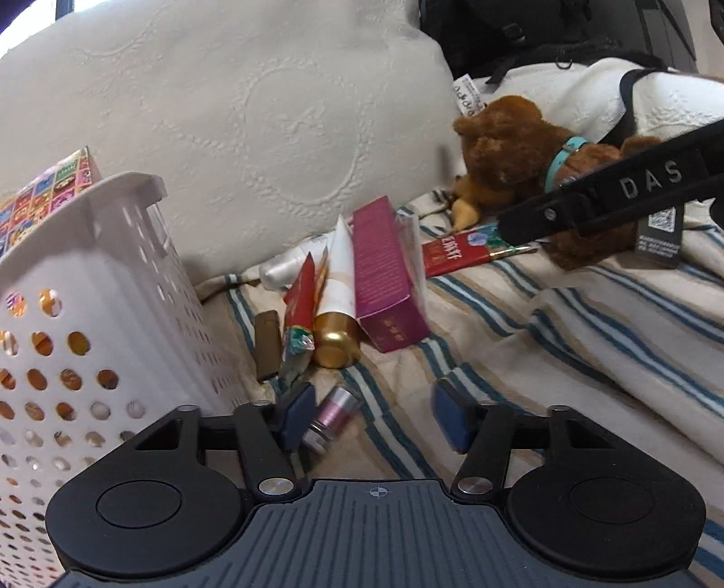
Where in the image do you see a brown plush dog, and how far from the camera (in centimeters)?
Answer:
530,153, 26 cm
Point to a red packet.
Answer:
466,248
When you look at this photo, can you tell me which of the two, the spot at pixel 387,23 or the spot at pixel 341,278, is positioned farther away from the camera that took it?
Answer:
For the spot at pixel 387,23 versus the spot at pixel 341,278, the deeper object is the spot at pixel 387,23.
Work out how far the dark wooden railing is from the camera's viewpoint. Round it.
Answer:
I can't spot any dark wooden railing.
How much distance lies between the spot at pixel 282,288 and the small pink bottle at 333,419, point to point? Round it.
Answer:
The 3D distance between the spot at pixel 282,288 and the small pink bottle at 333,419 comes to 17 cm.
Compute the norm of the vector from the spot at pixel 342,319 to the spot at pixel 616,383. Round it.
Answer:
The 3D distance between the spot at pixel 342,319 and the spot at pixel 616,383 comes to 18 cm.
